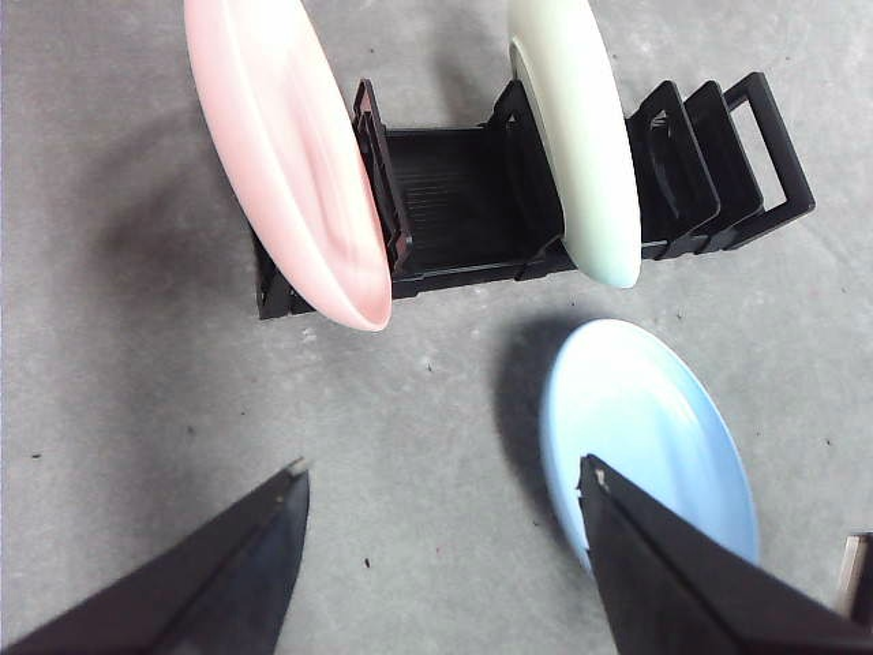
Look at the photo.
(1) Say whether the blue plate @ <634, 425> is less than 600 mm from the pincer tips. (yes/no)
Solution: Yes
(2) What's the lateral misalignment of the green plate stand free @ <709, 152> relative to the jaws? Report lengths in millimeters. Just the number. Use signs: + is right.
Solution: 199
(3) Find the gripper-frame vertical offset from the pointing axis to the pale green plate @ <580, 135>. Report lengths in millimeters. Just the number. Count down as positive.
Solution: -54
(4) How far should the hand move laterally to line up with the pale green plate @ <580, 135>? Report lengths in millimeters. Just the number. Use signs: + is right.
Solution: 61
(5) Is the fingertip distance to the rack @ <450, 206> shorter than 200 mm? (yes/no)
Solution: No
